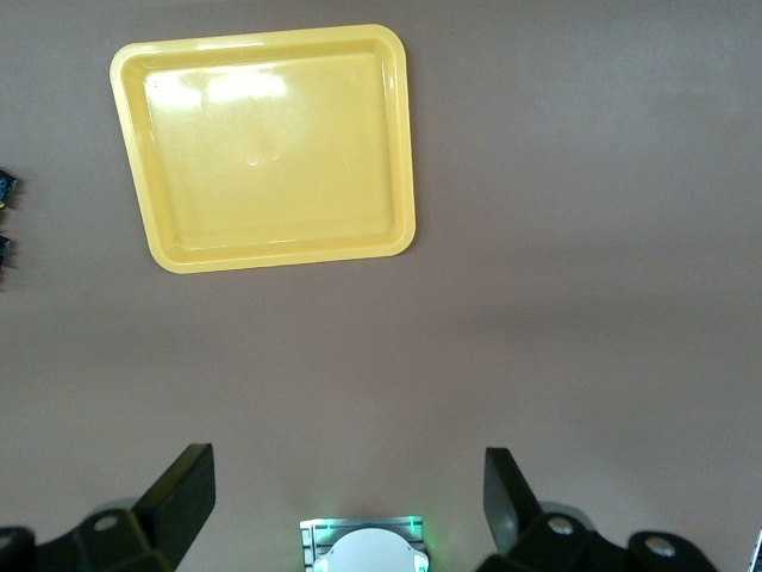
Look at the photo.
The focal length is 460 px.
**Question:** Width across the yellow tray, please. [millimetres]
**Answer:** 336

